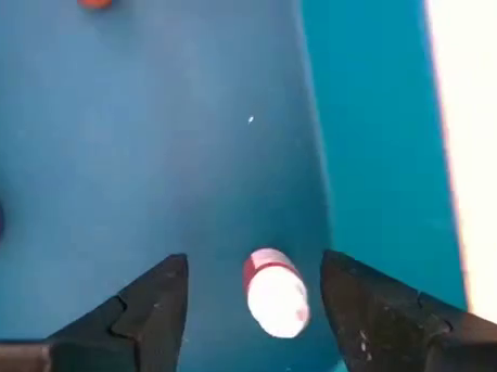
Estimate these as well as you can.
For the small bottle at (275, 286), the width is 0.017 metres.
